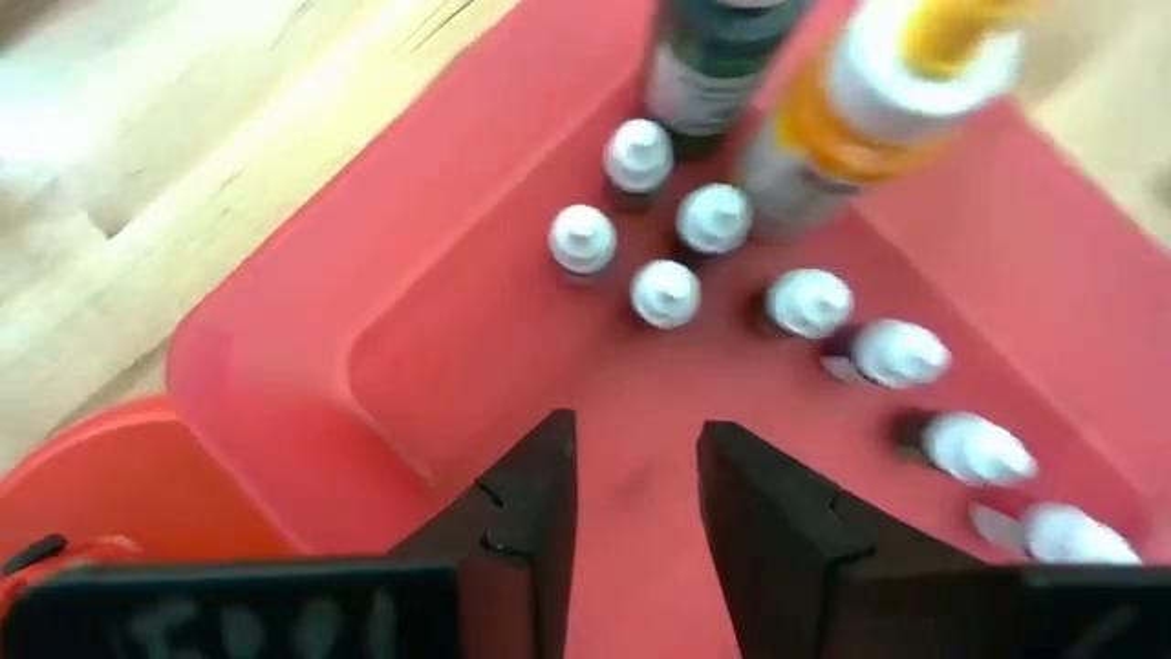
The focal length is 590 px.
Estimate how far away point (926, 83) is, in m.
0.105
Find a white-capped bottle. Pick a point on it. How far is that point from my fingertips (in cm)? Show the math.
Where the fingertips would meet: at (645, 439), depth ≈ 11.0 cm
White-capped bottle: at (665, 286), depth ≈ 15.6 cm
Ahead = object depth − fingertip depth = 15.6 − 11.0 = 4.6 cm
Right of the fingertips ≈ 0.9 cm
Down from the fingertips ≈ -3.2 cm
Straight-line distance = √(ahead² + right² + down²) = √(4.6² + 0.9² + (-3.2)²) = 5.7 cm
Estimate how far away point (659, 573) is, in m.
0.194
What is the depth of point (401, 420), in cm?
19.8
